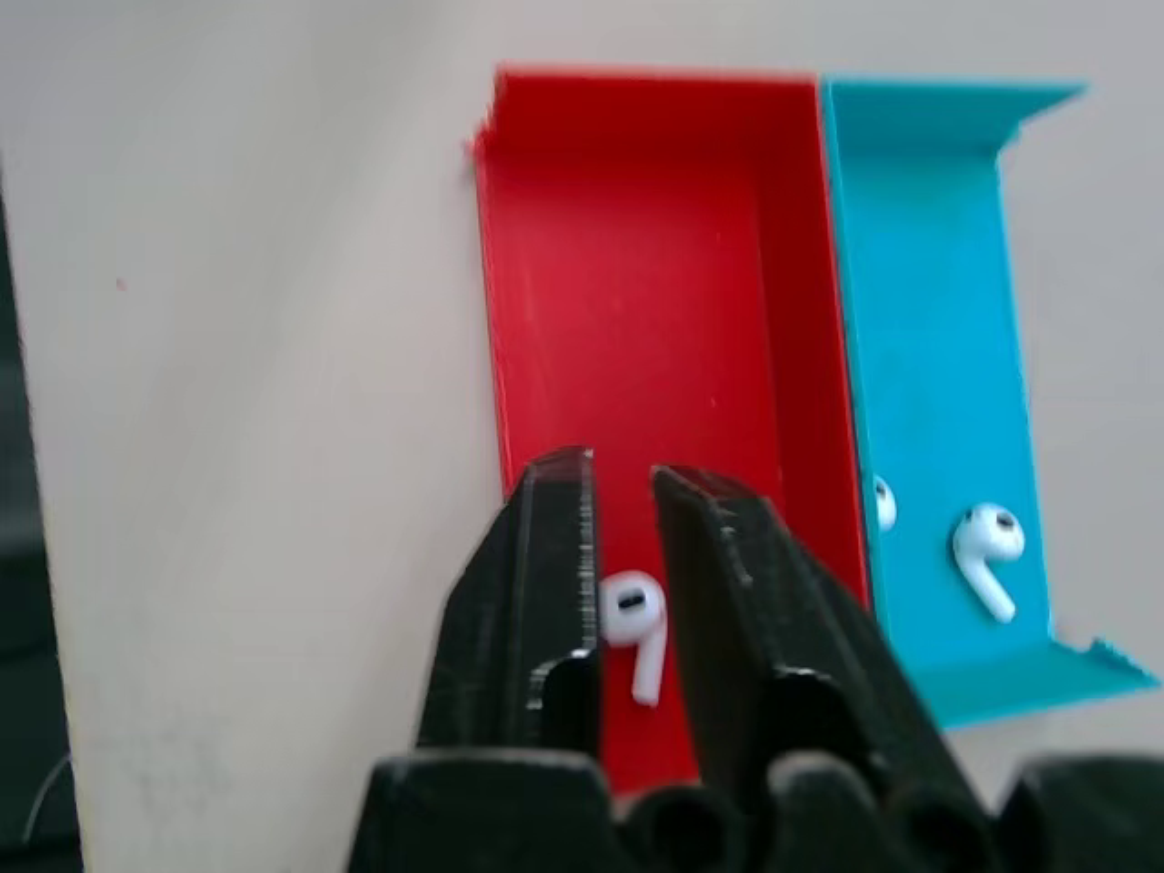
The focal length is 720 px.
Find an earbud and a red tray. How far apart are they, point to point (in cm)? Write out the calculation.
Earbud: at (988, 535), depth ≈ 17.4 cm
Red tray: at (657, 237), depth ≈ 17.4 cm
Gap across the image ≈ 10.8 cm
Depth gap = 17.4 − 17.4 = 0.0 cm
Total distance = √(gap across the image² + depth gap²) = √(10.8² + 0.0²) = 10.8 cm
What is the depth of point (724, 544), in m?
0.073
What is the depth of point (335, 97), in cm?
16.6
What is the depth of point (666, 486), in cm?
9.6
